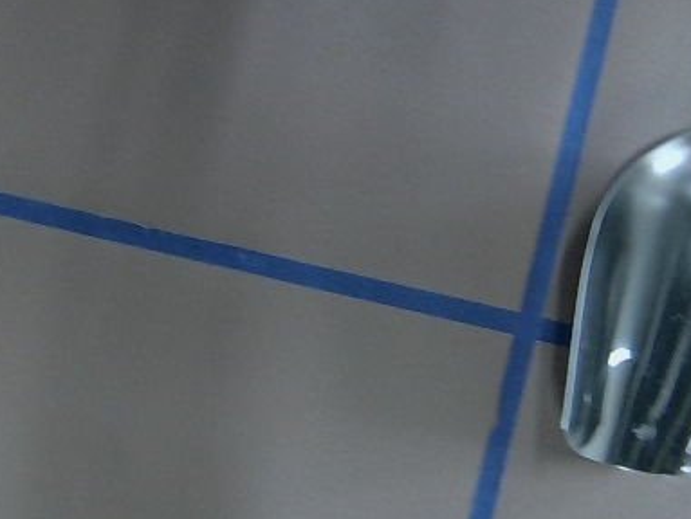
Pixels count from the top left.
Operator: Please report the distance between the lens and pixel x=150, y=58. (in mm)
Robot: 355 mm
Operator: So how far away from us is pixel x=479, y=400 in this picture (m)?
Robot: 0.367 m
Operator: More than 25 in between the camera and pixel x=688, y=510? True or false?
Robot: False
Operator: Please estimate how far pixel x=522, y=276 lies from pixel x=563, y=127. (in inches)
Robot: 2.7 in
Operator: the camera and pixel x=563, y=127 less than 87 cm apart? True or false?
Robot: True
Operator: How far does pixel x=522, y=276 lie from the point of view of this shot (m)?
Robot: 0.367 m
